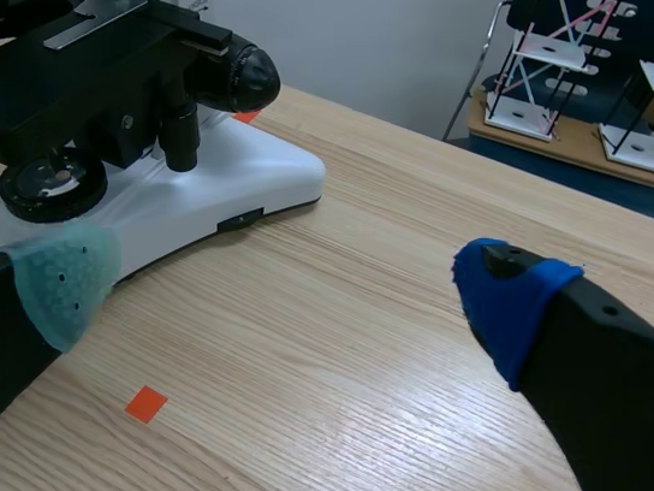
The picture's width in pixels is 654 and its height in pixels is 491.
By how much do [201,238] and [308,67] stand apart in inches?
44.17

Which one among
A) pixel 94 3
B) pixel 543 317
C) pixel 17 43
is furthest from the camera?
pixel 94 3

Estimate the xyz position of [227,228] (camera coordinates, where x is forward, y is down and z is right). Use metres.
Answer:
(0.389, -0.014, -0.082)

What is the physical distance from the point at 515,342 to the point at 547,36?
1.150 metres

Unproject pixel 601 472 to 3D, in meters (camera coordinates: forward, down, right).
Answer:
(0.077, 0.037, 0.045)

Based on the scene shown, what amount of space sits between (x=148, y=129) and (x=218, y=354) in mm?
170

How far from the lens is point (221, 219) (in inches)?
15.03

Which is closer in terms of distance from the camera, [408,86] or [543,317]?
[543,317]

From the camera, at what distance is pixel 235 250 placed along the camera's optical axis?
39.6cm

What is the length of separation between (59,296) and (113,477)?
0.218 m

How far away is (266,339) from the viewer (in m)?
0.344

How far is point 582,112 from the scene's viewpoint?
3.884ft

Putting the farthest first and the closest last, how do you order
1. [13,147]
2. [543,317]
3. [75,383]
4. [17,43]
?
[75,383] → [17,43] → [13,147] → [543,317]

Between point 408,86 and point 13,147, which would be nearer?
point 13,147

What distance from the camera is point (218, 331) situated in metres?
0.344

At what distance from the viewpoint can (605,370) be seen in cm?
7.5

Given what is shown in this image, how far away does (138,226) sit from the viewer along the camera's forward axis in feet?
1.070

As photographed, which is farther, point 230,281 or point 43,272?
point 230,281

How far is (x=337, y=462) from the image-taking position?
0.294 meters

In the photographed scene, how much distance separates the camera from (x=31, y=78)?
0.683 ft

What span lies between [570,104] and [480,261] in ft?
4.092

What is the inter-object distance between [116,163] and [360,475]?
27.1 cm

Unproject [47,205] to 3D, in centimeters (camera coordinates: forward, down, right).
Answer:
(29.1, -2.5, -17.6)
